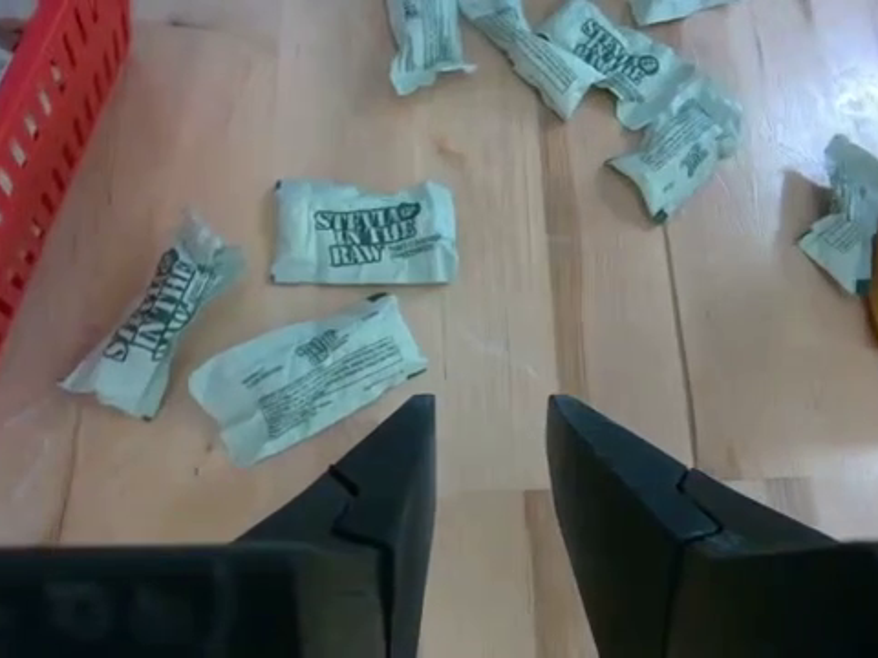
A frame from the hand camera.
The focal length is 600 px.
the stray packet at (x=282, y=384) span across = 2.9 cm.
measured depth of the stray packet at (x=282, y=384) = 15.4 cm.
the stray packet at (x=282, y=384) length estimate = 5.5 cm.
